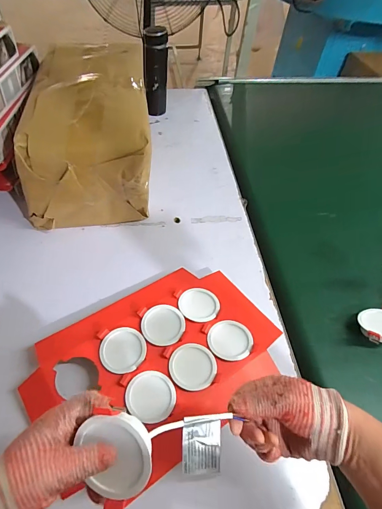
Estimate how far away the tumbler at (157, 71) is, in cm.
95.6
